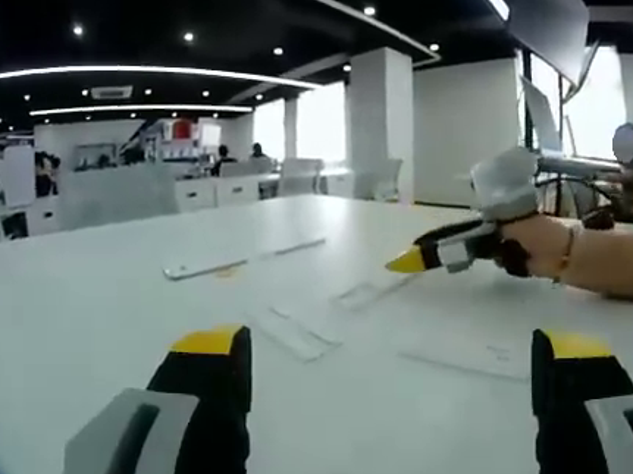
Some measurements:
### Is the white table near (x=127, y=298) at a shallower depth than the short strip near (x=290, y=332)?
No

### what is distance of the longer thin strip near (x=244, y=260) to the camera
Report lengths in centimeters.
It's about 54 centimeters away.

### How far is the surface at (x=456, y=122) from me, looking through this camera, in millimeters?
About 4353 millimeters.

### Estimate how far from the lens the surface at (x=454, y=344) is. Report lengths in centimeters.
Around 24 centimeters.

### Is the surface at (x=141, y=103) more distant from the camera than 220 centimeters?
Yes

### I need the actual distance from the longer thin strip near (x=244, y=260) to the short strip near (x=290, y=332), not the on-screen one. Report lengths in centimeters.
The distance is about 27 centimeters.

